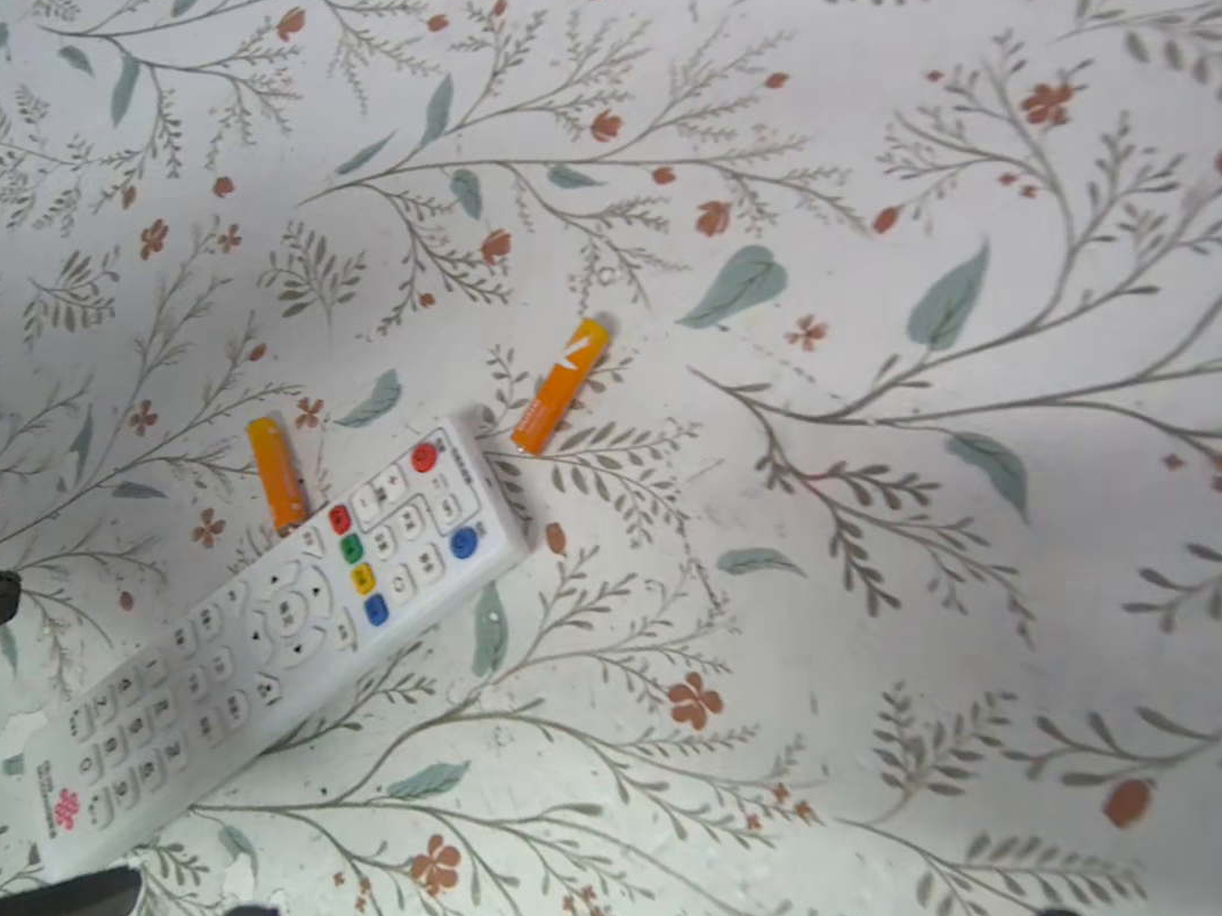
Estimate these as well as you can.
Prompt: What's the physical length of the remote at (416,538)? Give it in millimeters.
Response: 178 mm

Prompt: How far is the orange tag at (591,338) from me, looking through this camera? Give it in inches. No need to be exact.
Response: 9 in

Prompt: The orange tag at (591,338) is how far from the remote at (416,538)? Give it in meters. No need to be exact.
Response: 0.08 m

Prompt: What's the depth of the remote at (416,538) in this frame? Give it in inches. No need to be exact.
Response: 9 in

